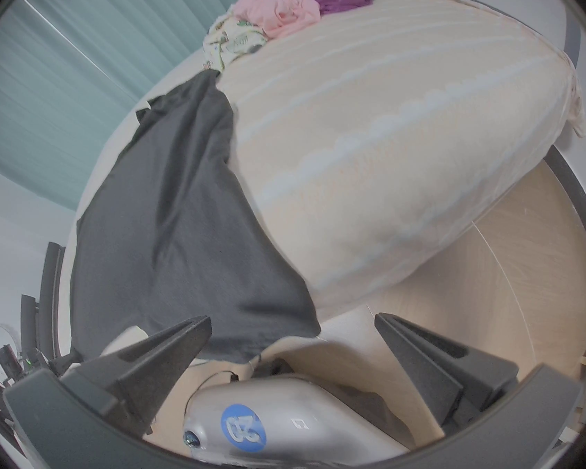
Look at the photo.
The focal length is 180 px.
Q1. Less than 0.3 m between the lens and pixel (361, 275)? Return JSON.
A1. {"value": true}

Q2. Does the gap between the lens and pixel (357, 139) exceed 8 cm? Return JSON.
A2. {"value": true}

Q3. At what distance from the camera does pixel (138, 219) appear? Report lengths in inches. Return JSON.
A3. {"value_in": 6.2}

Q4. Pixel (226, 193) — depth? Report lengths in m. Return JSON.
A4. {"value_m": 0.122}

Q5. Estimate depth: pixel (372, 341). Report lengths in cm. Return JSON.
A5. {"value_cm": 40.8}

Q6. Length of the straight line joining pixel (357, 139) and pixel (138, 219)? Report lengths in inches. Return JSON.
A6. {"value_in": 8.8}

